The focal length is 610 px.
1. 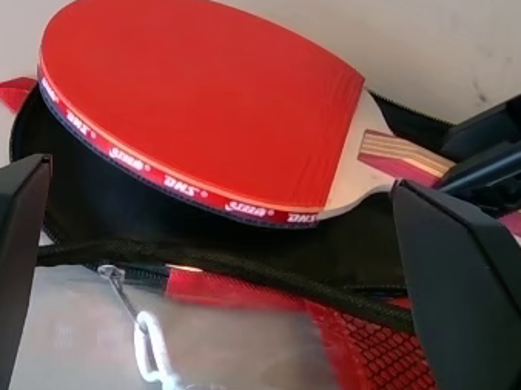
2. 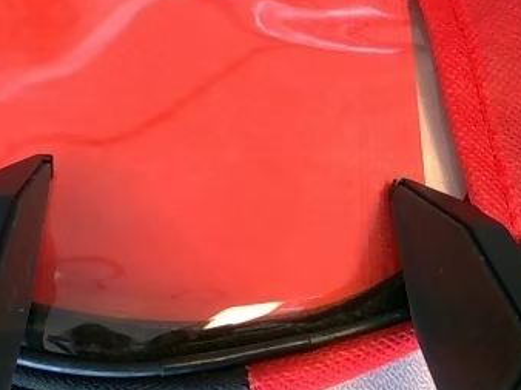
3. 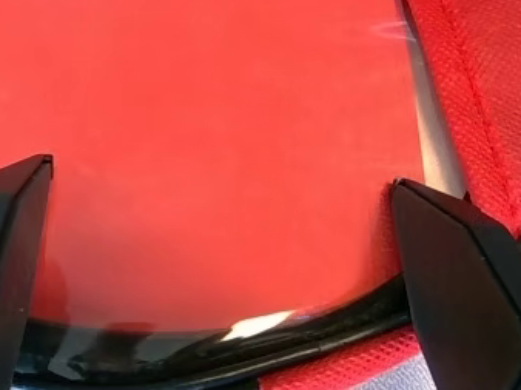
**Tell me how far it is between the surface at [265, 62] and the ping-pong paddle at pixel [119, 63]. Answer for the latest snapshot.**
0.032 m

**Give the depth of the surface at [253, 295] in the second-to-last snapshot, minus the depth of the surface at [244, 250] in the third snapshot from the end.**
-0.144 m

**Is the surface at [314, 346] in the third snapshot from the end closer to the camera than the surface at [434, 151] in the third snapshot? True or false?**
false

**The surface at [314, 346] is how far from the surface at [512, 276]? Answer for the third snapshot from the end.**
0.161 m

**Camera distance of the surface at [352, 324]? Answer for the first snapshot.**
0.250 m

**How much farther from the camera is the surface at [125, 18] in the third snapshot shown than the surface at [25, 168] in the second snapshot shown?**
0.030 m

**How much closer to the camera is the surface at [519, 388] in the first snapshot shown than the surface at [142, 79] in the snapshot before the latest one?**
0.040 m

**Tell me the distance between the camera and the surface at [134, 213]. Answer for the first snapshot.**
0.259 m

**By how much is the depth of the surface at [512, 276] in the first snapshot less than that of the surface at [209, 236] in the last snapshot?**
0.022 m

